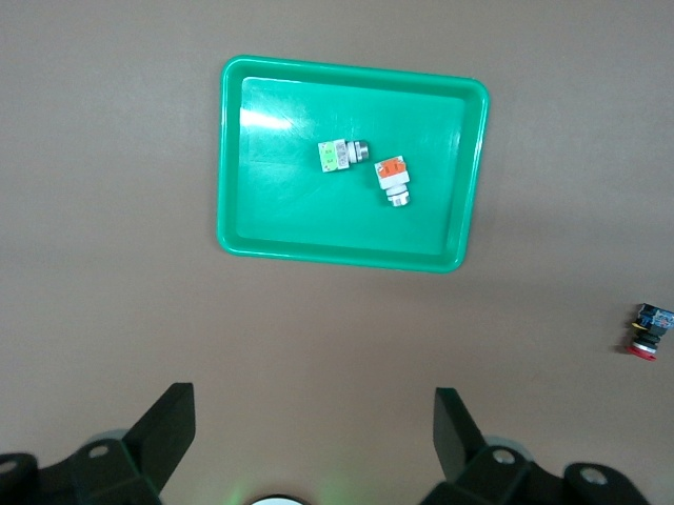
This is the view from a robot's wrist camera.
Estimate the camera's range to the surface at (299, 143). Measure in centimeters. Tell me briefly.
It's 54.3 cm away.
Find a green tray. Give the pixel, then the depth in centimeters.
(283, 205), 56.2 cm
